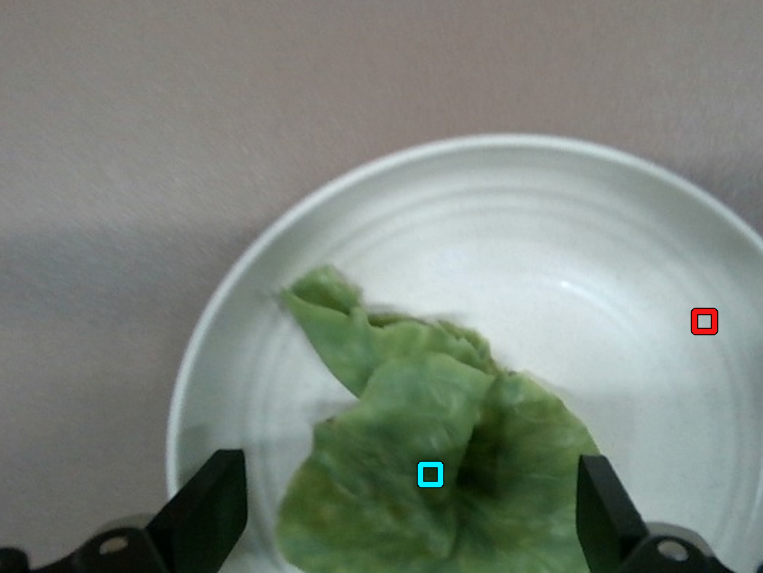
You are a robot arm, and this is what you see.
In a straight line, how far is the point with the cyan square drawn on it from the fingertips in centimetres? 0.8 centimeters
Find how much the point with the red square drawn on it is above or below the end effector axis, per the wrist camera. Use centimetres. 4.5 centimeters up
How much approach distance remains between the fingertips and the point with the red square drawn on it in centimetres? 1.3 centimeters
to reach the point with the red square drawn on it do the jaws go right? Yes
